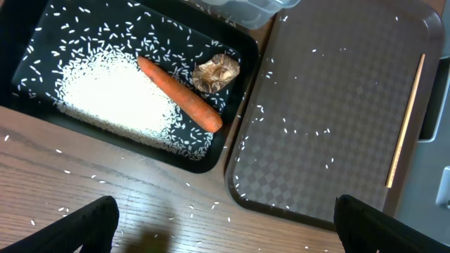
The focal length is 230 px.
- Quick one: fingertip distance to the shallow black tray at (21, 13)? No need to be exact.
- 0.32 meters
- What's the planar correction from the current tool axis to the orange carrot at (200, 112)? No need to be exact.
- left by 0.03 meters, down by 0.04 meters
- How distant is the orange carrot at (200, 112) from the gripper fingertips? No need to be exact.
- 0.20 meters
